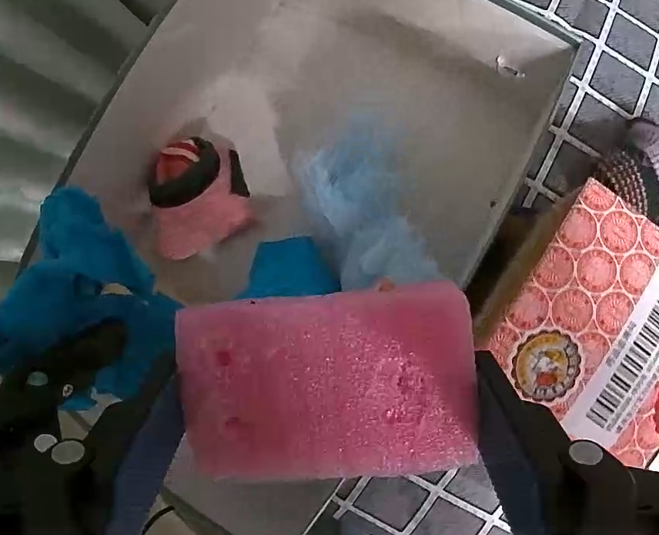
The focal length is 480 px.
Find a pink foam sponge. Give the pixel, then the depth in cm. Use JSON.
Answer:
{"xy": [322, 386], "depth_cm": 10.4}

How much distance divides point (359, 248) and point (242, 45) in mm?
172

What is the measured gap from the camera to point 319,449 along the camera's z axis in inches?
4.07

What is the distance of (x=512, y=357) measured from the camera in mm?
132

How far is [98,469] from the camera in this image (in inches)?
2.85

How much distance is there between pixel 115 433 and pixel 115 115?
20.2cm

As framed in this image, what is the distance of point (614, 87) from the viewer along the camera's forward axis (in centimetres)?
25.9

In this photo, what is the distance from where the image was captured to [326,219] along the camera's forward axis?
248 mm

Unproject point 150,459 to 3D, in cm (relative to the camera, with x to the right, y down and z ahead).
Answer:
(-3.6, 4.0, 8.7)

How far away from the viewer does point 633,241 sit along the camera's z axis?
0.410 feet

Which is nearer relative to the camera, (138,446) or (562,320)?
(138,446)

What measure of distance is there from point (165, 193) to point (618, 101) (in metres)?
0.297

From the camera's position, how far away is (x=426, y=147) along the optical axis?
282mm

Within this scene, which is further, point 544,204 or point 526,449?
point 544,204

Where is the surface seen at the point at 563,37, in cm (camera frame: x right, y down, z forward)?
(10.7, -10.2, 17.8)

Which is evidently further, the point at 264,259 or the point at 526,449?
the point at 264,259

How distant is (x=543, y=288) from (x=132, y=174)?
0.793 ft

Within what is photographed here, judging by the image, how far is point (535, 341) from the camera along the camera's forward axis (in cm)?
13.0
